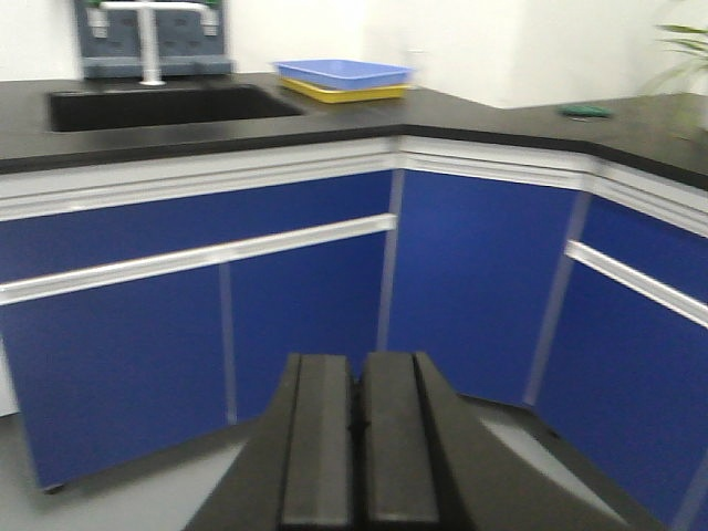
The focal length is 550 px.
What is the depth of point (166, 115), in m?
1.399
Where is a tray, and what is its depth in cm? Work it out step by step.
Location: (323, 94)
Opposite edges: (294, 89), (403, 96)
Size in pixels = sqrt((403 - 294)^2 + (96 - 89)^2) = 109 px
Real size: about 27.7 cm
Distance from the camera = focal length * real size / size in pixels = 550 * 27.7 / 109 = 139.8 cm
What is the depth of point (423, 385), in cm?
10.1
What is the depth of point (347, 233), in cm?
119.9
